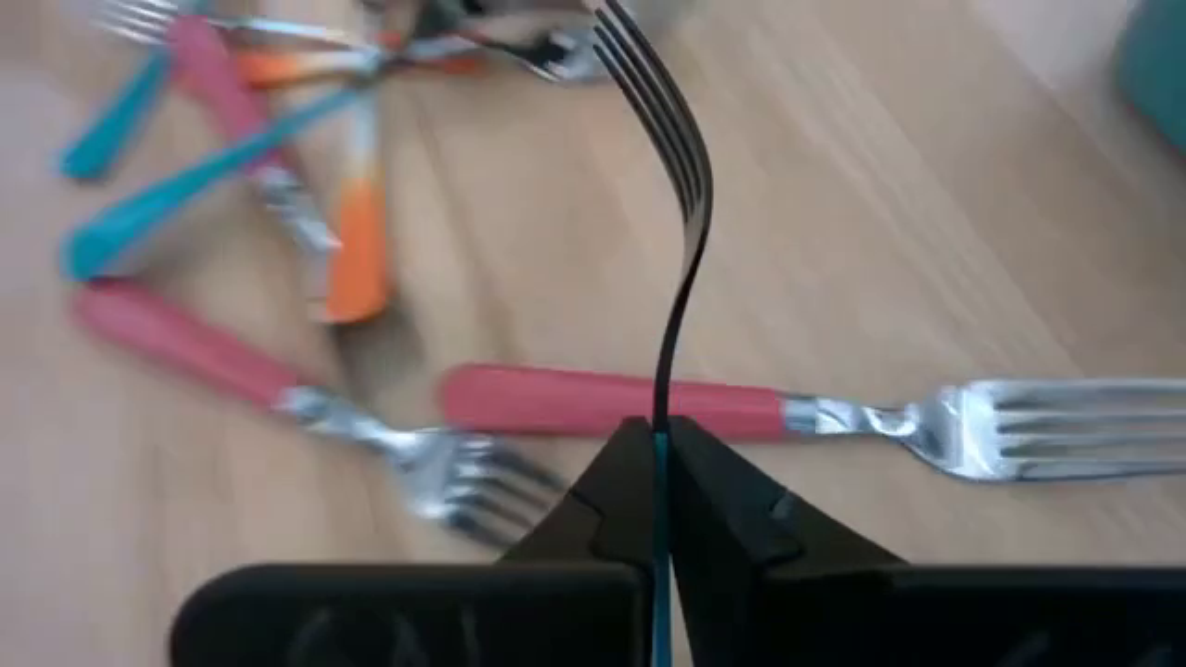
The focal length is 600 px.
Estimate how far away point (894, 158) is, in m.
0.185
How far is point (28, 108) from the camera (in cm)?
24.1
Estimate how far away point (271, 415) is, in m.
0.183
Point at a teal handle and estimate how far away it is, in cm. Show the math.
Pixel: (88, 158)
Edges: (73, 176), (170, 61)
Span in pixels = √((170 - 73)² + (176 - 61)²) = 150 px
Actual span ≈ 5.6 cm
Distance = focal length × actual span / span in pixels = 600 × 5.6 / 150 = 22.4 cm
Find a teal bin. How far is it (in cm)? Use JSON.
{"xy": [1151, 56], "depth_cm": 16.1}
